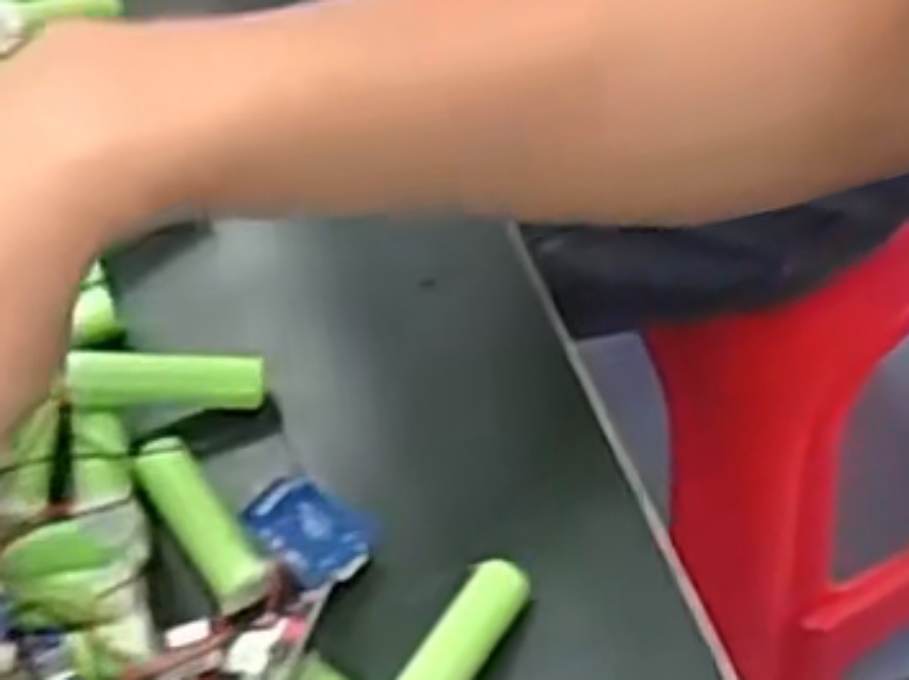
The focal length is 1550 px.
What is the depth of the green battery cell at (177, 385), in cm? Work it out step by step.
Endpoints: (62, 381), (266, 381)
True size ≈ 5.4 cm
Size in the image = 266 - 62 = 204 px
Distance from the camera = focal length · true size / size in the image = 1550 · 5.4 / 204 = 41.0 cm
